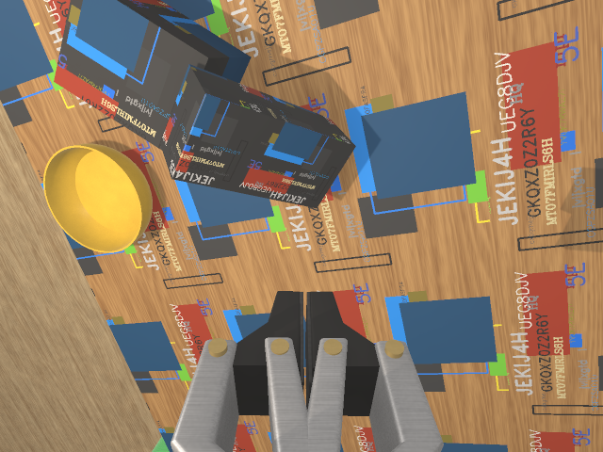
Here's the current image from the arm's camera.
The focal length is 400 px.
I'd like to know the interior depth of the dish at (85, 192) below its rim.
2.7 cm
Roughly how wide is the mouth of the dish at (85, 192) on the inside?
9.7 cm
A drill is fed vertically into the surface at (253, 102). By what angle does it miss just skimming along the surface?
0°
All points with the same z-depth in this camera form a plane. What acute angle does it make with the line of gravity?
63°
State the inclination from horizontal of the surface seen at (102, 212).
0°
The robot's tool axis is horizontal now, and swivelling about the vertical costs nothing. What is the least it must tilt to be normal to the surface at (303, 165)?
47°
